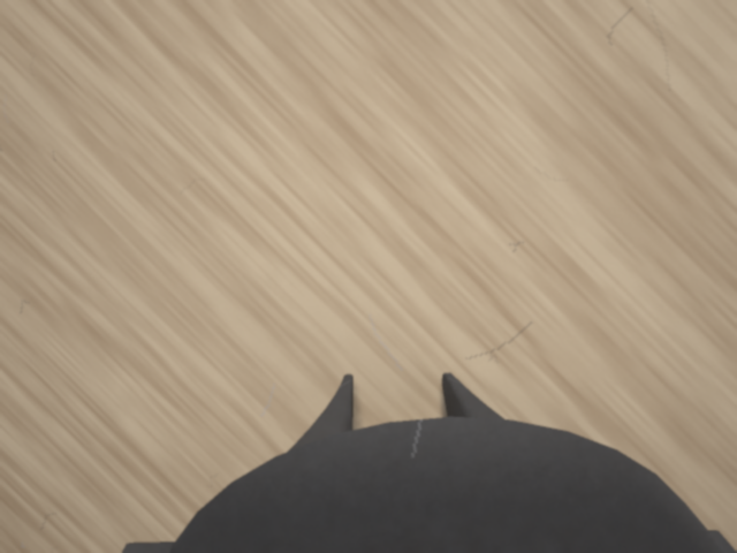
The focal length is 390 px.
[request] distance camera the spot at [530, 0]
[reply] About 10.8 cm.
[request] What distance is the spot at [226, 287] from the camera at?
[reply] Estimated at 12.7 cm.
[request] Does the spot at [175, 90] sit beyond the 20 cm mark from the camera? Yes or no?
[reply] No.
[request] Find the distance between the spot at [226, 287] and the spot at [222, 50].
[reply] roughly 7.3 cm
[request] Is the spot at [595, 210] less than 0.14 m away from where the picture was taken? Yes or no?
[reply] Yes.
